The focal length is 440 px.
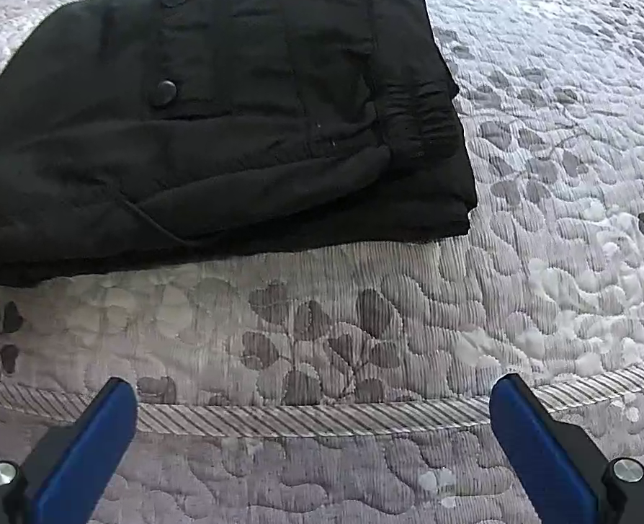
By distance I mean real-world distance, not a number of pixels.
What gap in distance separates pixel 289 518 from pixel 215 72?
236mm

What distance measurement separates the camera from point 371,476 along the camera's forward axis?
20.0 cm

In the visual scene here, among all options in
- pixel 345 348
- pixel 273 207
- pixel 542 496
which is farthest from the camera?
pixel 345 348

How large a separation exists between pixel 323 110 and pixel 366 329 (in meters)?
0.12

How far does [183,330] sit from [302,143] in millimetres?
117

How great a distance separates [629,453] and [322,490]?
179mm

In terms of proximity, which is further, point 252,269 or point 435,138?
point 252,269

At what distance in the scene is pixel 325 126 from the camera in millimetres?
211

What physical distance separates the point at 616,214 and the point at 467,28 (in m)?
0.22

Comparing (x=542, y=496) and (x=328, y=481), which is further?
(x=328, y=481)

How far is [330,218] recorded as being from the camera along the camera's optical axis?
0.23 meters

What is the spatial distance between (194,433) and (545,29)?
0.46 metres

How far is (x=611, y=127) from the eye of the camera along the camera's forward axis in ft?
0.95

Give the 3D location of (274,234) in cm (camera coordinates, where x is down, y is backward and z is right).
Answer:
(-1.5, -23.6, -2.6)

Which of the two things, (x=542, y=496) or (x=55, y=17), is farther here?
(x=55, y=17)

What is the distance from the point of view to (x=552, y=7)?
1.278 ft

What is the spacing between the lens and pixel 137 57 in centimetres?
23.3

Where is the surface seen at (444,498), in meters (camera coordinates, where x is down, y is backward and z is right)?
(0.118, -0.193, 0.061)

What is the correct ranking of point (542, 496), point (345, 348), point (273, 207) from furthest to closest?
point (345, 348)
point (273, 207)
point (542, 496)

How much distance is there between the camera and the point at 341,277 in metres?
0.24

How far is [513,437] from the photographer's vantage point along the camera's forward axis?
0.10m

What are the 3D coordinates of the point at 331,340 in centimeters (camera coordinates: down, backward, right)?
(4.2, -23.2, 0.5)

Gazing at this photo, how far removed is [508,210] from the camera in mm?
260
